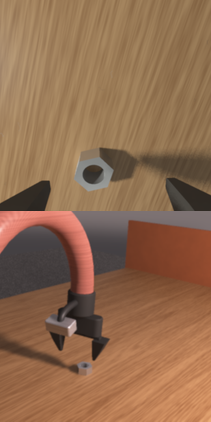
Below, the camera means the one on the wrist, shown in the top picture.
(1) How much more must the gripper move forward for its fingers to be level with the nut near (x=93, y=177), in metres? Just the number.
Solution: 0.039
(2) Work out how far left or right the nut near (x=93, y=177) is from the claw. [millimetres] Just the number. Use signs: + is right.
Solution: -12
